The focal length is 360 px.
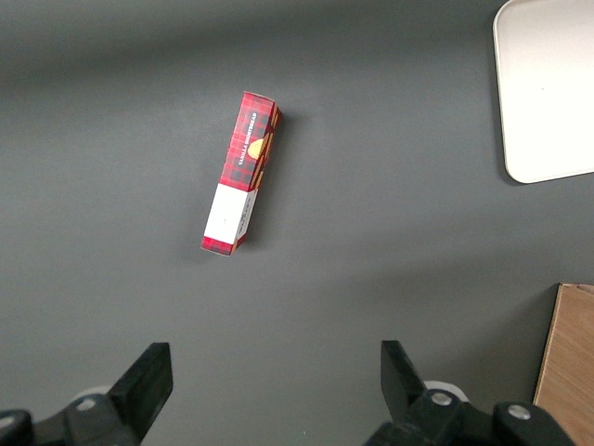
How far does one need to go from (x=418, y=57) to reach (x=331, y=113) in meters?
0.143

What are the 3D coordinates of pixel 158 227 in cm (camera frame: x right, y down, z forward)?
(-21.7, -0.1, 55.1)

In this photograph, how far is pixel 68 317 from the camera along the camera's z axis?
57.8 centimetres

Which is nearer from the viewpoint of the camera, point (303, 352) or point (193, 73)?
point (193, 73)

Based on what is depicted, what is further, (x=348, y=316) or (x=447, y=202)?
(x=348, y=316)

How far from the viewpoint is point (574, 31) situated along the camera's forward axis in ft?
1.627

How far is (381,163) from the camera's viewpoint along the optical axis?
529 mm

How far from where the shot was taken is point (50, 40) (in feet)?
1.688

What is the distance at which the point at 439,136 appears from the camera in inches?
20.53

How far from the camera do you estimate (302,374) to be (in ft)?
1.928

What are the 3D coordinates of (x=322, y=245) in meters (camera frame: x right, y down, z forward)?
(0.035, 0.027, 0.551)

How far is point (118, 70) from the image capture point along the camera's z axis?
0.518m

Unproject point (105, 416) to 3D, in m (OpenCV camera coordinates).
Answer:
(-0.051, 0.049, 0.094)

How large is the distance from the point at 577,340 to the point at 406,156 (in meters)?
0.357

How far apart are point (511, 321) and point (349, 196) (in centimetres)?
32.4

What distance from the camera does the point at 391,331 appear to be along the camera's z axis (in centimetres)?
58.7

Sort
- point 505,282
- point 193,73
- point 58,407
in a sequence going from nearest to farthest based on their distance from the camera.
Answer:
point 193,73
point 505,282
point 58,407

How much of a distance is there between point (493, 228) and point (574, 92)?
0.715 ft

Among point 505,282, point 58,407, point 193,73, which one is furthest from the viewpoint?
point 58,407

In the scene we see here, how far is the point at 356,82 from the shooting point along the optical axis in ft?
1.682

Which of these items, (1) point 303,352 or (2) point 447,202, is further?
(1) point 303,352

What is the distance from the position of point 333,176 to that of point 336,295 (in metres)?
0.186

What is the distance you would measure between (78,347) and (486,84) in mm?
751
